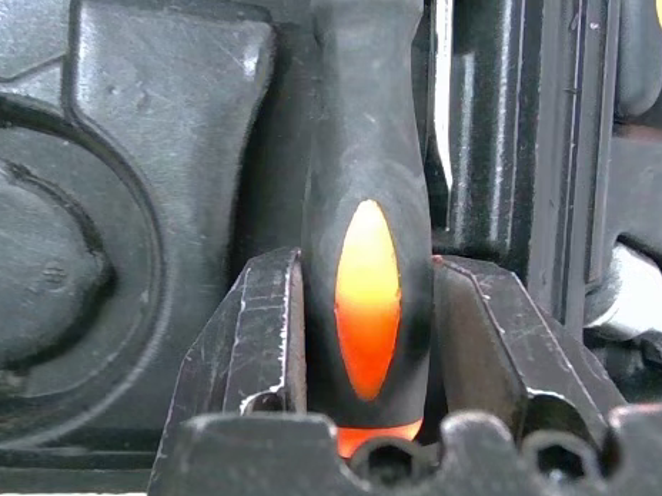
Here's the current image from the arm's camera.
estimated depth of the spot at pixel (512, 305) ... 3 inches.
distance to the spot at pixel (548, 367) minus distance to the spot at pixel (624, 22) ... -3 inches.
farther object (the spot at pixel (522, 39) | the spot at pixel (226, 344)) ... The spot at pixel (522, 39).
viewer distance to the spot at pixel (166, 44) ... 4 inches.
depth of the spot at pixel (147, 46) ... 4 inches.
